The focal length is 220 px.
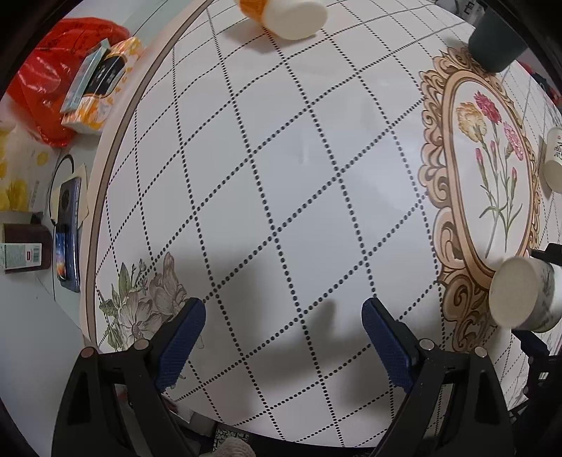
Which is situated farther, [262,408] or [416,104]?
[262,408]

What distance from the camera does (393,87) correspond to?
0.15 meters

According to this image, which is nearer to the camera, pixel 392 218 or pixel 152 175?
pixel 392 218

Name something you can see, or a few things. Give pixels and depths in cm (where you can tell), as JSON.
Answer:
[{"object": "orange-and-white cup", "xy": [288, 13]}, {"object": "dark green cup", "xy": [495, 38]}, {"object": "red bag", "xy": [52, 81]}, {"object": "table", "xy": [281, 148], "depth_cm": 18.1}]

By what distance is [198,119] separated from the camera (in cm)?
19.8

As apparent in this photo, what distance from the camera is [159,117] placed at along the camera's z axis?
0.674ft

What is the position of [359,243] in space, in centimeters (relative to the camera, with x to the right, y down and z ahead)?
(6.6, 0.6, 17.1)

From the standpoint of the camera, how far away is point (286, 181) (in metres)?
0.18

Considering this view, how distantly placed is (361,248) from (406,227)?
4.5 centimetres

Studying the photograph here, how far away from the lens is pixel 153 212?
210mm

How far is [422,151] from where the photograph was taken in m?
0.15

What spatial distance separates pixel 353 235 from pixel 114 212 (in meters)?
0.29

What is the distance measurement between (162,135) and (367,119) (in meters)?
0.22

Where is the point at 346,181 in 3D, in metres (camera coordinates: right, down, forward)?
(0.056, -0.047, 0.172)

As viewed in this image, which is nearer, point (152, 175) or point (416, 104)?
point (416, 104)

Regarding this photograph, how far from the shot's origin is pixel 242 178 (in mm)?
191

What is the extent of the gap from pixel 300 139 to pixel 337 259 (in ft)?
0.36

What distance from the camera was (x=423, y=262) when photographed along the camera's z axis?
0.520 feet
